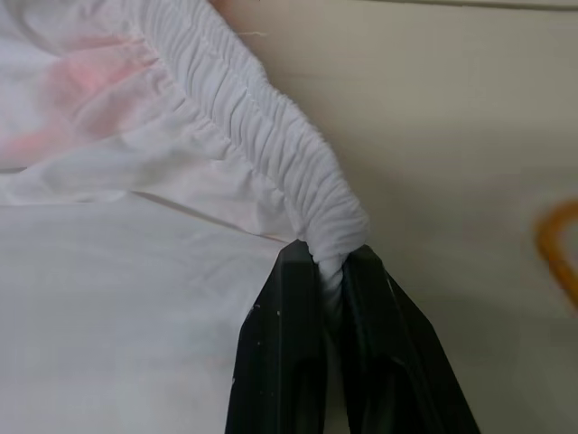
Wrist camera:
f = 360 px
[request] please estimate depth for pixel <168, 159>
(A) 10.5 centimeters
(B) 3.4 centimeters
(C) 5.9 centimeters
[reply] A
[request] What depth would a depth sensor at the camera report for pixel <116, 276>?
(A) 5.3 centimeters
(B) 10.2 centimeters
[reply] B
[request] is pixel <284, 305> nearer to camera compared to pixel <160, 325>
(A) No
(B) Yes
[reply] B
[request] Pixel <187, 312> is how far from the camera?
(A) 9.4 centimeters
(B) 15.8 centimeters
[reply] A
[request] Depth reading at pixel <225, 153>?
(A) 10.1 centimeters
(B) 6.7 centimeters
[reply] A
[request] how far pixel <160, 325> from pixel <284, 305>
(A) 3.0 centimeters
(B) 4.5 centimeters
[reply] B
